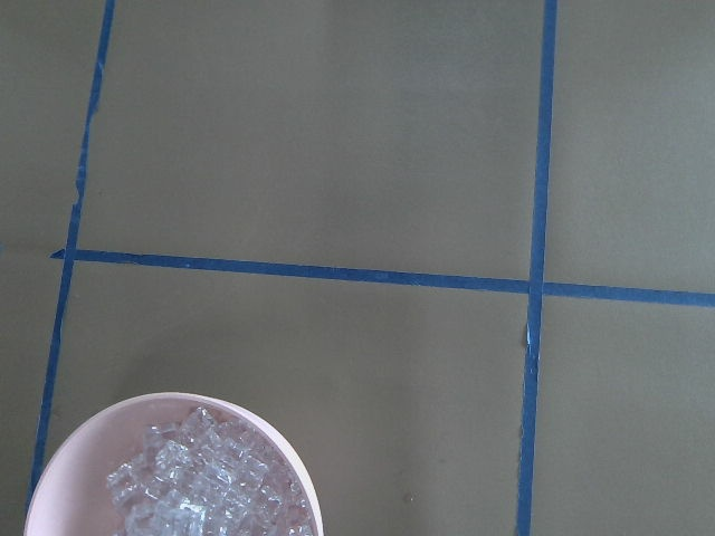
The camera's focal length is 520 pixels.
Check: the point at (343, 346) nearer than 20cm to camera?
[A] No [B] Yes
A
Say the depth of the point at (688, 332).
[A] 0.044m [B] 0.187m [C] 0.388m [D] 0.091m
C
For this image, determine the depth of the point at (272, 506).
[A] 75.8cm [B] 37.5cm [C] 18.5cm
B
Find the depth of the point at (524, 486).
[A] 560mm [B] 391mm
B
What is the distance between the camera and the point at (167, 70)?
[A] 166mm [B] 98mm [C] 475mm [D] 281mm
C
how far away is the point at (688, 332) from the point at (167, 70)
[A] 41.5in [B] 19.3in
B
